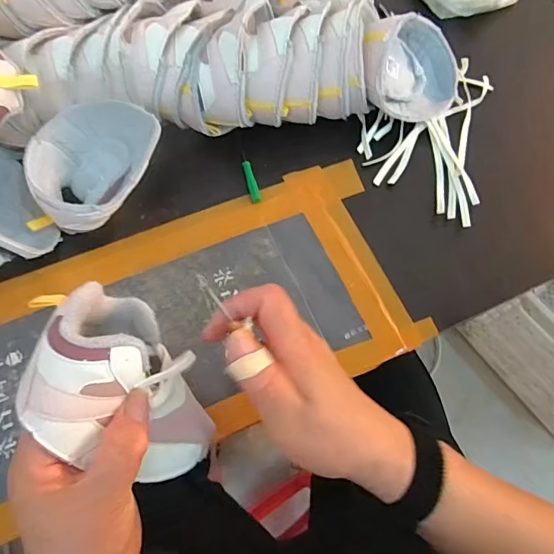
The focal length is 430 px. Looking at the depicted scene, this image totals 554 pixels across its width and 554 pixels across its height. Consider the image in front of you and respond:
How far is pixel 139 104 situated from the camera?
405mm

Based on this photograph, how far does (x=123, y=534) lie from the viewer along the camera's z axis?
0.776ft

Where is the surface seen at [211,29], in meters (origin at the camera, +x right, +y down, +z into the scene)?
(-0.062, -0.233, 0.401)

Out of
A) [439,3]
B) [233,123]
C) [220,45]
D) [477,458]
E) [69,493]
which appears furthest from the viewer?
[477,458]

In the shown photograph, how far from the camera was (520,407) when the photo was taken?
3.626ft

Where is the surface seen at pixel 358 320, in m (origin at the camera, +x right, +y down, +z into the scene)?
(0.073, 0.038, 0.388)

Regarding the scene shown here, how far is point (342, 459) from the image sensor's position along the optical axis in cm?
24.8

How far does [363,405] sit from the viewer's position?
0.274 meters

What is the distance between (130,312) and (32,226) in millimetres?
174

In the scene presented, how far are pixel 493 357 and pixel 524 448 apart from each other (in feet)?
0.740

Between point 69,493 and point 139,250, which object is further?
point 139,250

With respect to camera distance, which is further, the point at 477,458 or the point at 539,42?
the point at 477,458

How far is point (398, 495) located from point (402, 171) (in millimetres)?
310

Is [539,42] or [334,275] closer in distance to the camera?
[334,275]

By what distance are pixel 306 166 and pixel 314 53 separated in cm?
11.4

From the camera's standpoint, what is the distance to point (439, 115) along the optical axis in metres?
0.484

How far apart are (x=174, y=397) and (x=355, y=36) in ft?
1.188

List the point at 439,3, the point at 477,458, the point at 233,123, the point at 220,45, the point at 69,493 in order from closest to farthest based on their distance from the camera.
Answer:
the point at 69,493 → the point at 220,45 → the point at 233,123 → the point at 439,3 → the point at 477,458

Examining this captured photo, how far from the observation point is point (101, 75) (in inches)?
15.30

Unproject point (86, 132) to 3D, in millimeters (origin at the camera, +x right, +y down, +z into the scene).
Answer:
(-184, -139, 410)

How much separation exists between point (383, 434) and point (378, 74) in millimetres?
339

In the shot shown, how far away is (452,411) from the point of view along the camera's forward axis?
1099 mm

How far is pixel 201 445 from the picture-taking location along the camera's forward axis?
0.289 meters
